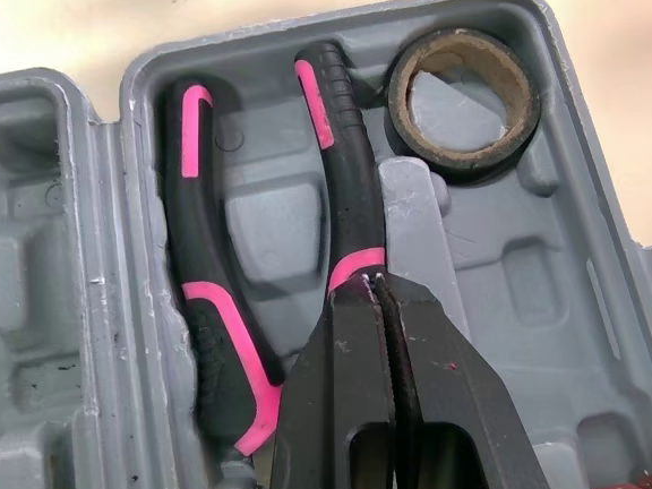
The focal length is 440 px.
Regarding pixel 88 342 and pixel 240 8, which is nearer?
pixel 88 342

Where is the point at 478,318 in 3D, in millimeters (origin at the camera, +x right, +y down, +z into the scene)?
(39, 19, 114)

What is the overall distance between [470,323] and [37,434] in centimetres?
11.2

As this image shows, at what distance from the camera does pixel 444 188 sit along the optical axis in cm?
12.0

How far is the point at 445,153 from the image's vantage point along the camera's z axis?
0.119m

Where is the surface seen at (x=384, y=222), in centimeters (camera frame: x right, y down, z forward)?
(1.5, -0.6, 11.5)

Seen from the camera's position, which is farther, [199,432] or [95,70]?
[95,70]

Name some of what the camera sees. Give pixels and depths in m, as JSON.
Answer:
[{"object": "tape roll", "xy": [466, 160], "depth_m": 0.117}]

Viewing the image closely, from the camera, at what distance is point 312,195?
0.402ft

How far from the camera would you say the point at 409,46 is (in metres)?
0.124

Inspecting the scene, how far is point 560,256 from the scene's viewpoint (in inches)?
4.52

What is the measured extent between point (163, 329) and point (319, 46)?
0.279ft

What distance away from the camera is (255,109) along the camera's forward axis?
0.423 ft

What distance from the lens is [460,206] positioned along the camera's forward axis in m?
0.120

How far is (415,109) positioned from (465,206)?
30mm

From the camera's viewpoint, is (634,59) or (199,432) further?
(634,59)

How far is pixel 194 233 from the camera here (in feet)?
0.378
